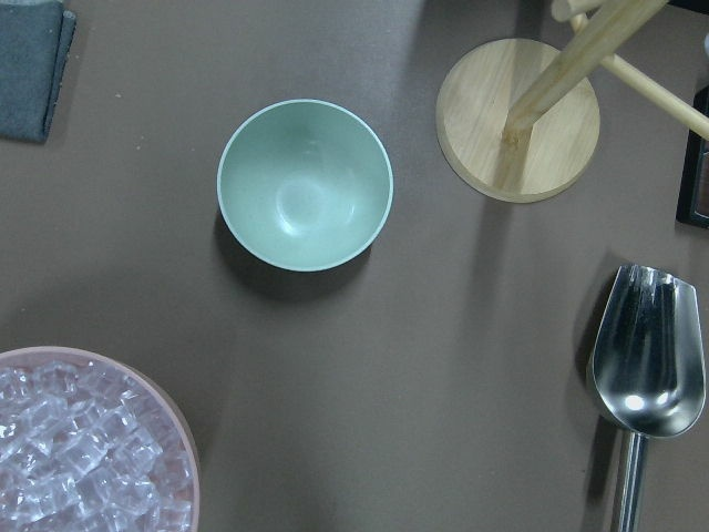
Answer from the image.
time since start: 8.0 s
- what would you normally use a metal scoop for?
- it's normally used for scooping up loose stuff like ice or dry food.
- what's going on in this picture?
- it's a top-down view of a grey-brown table with a few kitchen-type items spread out on it, and nothing seems to be happening.
- Give me the depth of the spot at (513, 442). Measure in m. Return JSON.
- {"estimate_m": 0.438}
- At what distance from the camera does the spot at (682, 492) appear? Measure in m. Return JSON.
- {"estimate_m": 0.442}
- Camera distance of the shiny metal scoop at (648, 355)? Measure in m. Return JSON.
- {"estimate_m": 0.431}
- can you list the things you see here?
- there's a pale green bowl, a pink container of clear cubes, a metal scoop, a wooden stand, a folded dark cloth and part of a black object at the edge.
- Let me check the distance from the shiny metal scoop at (648, 355) to the spot at (682, 492). Measure in m. Return JSON.
- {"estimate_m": 0.128}
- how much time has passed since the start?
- 8.0 seconds have passed since the start.
